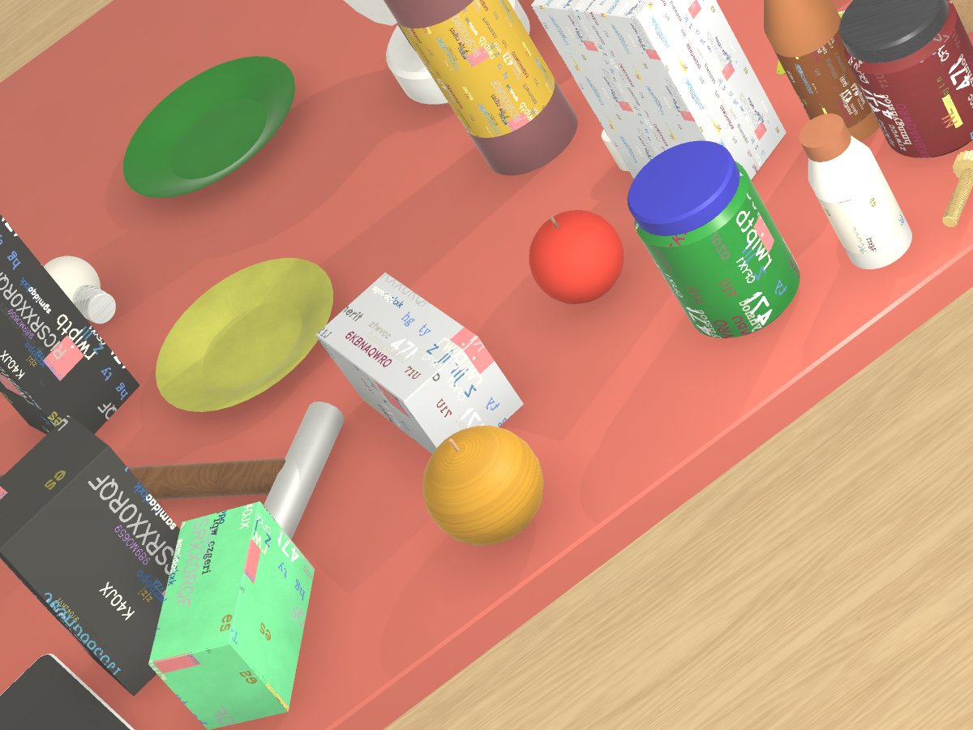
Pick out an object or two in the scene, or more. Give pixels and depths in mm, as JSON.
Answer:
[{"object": "plate", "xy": [244, 334], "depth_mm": 1951}, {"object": "jar", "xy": [713, 239], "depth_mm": 1637}]

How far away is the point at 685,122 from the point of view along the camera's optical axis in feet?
5.777

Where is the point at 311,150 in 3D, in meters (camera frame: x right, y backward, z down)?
(-0.140, -2.086, -0.172)

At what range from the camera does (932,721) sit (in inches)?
90.35

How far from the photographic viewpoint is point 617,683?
8.196 ft

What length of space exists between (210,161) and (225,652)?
625 mm

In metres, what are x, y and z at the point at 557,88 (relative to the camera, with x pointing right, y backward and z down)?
(0.052, -1.923, -0.204)

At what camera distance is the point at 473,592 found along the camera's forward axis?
1.655 m

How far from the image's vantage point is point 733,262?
165.2cm

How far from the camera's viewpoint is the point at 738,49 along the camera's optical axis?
176.8 cm

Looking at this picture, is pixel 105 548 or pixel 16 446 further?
pixel 16 446

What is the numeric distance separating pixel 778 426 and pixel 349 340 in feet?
1.001

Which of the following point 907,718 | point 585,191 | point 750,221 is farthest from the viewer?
point 907,718

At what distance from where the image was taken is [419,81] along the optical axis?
2.027 meters

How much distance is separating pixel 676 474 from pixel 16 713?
486 mm

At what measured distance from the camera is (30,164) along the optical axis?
2.278 metres

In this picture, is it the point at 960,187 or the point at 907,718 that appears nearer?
the point at 960,187
